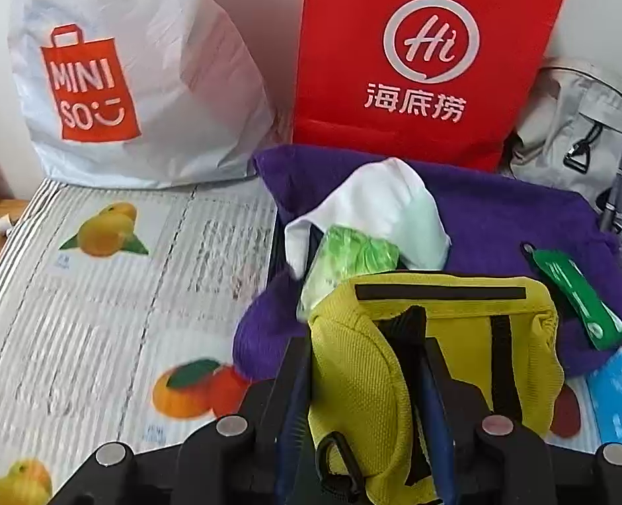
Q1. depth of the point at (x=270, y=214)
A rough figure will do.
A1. 0.37 metres

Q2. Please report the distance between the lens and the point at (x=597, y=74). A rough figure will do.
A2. 0.32 metres

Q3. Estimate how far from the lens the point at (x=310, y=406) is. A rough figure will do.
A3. 0.11 metres

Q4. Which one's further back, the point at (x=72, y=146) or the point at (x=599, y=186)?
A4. the point at (x=599, y=186)

